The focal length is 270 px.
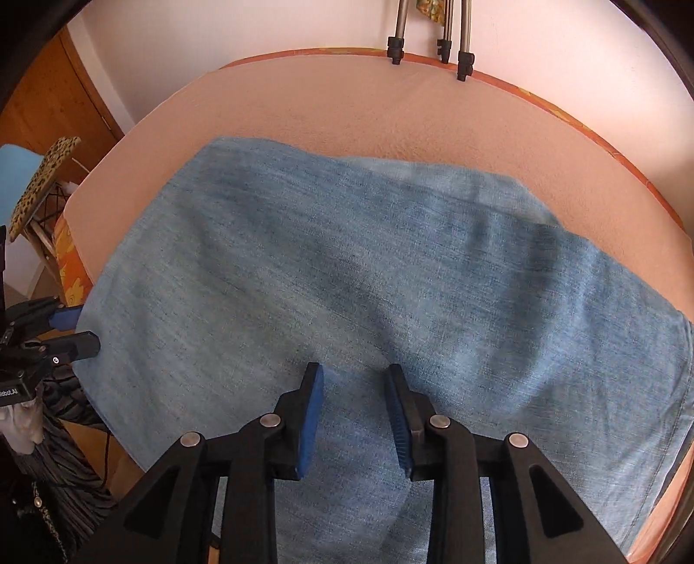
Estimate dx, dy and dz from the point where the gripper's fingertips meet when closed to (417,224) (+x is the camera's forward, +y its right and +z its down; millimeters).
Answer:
(7, 35, -77)

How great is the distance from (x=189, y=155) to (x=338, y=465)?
30.9cm

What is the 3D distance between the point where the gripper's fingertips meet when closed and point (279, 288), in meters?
0.056

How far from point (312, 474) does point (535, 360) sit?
4.57 inches

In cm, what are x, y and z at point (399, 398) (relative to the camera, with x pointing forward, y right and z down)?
(9.3, 1.8, 3.6)

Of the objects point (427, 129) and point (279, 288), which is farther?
point (427, 129)

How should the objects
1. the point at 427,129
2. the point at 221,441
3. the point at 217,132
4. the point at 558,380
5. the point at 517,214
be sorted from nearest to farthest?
the point at 221,441, the point at 558,380, the point at 517,214, the point at 427,129, the point at 217,132

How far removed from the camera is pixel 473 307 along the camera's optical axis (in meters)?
0.120

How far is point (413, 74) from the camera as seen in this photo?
26.2 centimetres

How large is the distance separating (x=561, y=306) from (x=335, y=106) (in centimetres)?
27.0

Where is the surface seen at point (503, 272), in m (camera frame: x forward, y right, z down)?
(0.122, 0.080, -0.015)

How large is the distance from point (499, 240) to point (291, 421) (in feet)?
0.433

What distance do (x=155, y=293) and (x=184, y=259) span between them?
1.13 inches

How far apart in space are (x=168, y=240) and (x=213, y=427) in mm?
126

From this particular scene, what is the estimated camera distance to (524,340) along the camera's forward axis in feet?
0.355

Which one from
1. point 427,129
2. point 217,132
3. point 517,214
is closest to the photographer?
point 517,214

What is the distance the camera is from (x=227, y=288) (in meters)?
0.135

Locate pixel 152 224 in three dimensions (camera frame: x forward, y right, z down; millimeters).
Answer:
(156, -150, -58)

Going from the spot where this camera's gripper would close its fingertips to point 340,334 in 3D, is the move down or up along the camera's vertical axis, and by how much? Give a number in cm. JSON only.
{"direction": "up", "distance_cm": 2.1}

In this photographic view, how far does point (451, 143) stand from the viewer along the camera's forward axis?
19.1 centimetres

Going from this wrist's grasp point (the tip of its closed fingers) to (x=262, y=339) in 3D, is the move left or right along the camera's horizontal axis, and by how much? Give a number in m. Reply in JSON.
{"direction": "left", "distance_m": 0.045}

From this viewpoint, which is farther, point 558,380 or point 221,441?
point 558,380

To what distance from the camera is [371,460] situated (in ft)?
0.329

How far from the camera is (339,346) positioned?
0.398ft

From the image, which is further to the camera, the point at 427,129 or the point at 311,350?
the point at 427,129

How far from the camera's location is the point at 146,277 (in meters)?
0.140

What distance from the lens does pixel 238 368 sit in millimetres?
121
